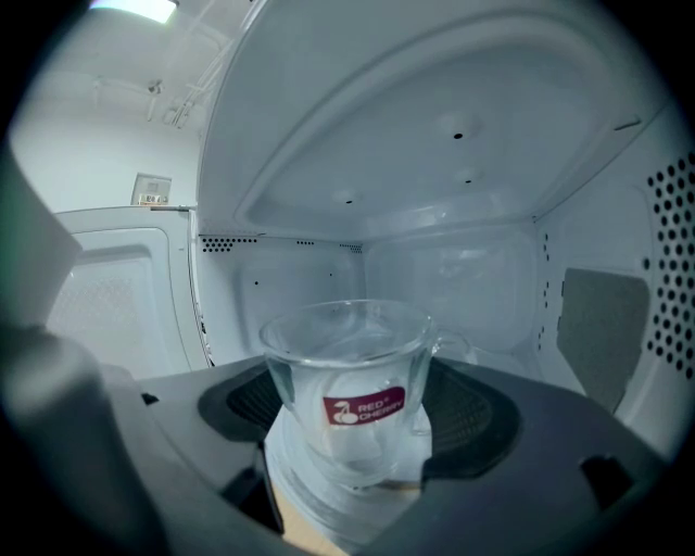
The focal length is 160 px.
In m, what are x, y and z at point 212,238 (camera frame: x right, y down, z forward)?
(-0.139, -0.040, 0.134)

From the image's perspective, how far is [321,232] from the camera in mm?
218

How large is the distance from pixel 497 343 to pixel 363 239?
264 millimetres

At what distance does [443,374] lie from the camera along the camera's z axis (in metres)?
0.06

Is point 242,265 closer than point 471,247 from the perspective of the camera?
Yes

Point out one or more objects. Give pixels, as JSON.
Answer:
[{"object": "clear glass cup", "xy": [349, 374]}]

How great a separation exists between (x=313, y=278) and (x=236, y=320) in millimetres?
129

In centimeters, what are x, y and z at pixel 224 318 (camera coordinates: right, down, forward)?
(-13.3, 4.3, 14.5)

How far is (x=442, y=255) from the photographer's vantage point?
8.74 inches

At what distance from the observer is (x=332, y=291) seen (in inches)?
11.42

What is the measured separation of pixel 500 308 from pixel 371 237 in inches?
8.70

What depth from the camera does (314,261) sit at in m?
0.25

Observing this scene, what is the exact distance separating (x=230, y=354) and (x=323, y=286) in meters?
0.17

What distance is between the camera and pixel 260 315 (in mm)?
181

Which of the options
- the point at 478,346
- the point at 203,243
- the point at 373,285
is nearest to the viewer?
the point at 203,243

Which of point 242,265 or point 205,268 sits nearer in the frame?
point 205,268

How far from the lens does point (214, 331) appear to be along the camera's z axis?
138 millimetres

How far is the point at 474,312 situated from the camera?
0.20 meters
